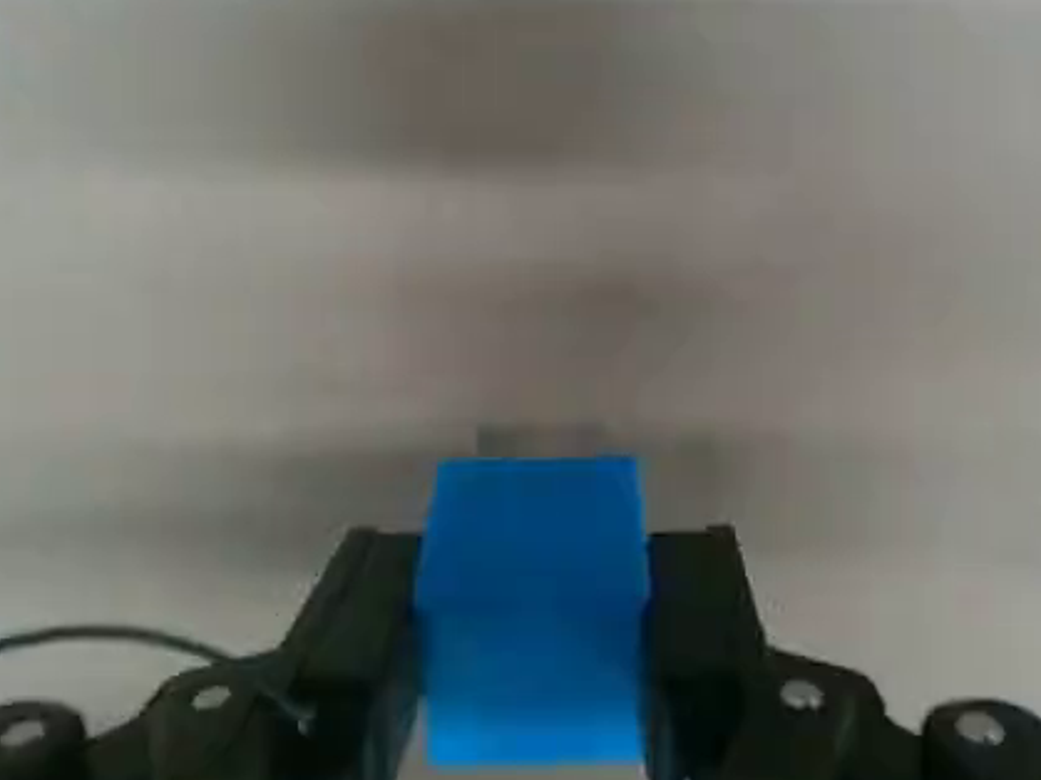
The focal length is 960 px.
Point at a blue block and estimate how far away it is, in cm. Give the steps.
Position in the image: (532, 587)
Edges: (529, 462), (534, 762)
Span in pixels = √((534 − 529)² + (762 − 462)²) = 300 px
Actual span ≈ 4.1 cm
Distance from the camera = focal length × actual span ÷ span in pixels = 960 × 4.1 ÷ 300 = 13.1 cm
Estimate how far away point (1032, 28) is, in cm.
17.0
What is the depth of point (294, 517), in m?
0.193
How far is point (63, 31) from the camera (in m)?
0.158
